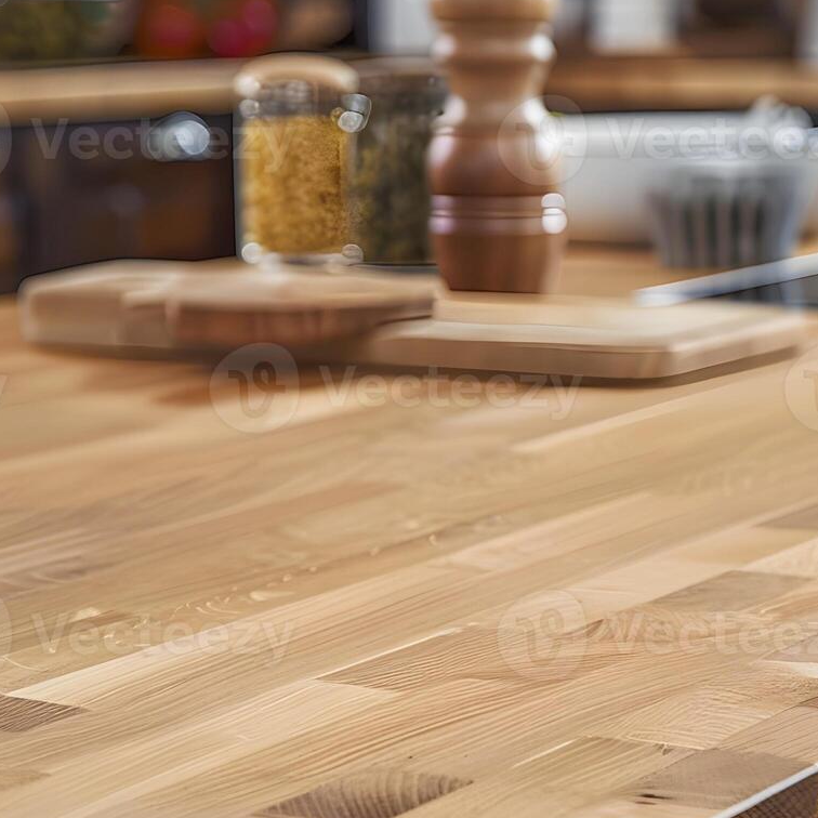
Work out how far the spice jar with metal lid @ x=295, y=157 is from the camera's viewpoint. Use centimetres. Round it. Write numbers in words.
one hundred ninety-five centimetres

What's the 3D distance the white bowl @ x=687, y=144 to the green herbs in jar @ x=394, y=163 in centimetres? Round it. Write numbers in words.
thirty-six centimetres

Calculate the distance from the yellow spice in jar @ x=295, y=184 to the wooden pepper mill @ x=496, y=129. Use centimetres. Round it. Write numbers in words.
thirteen centimetres

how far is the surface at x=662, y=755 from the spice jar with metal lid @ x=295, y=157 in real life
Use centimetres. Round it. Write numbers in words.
eighty-three centimetres

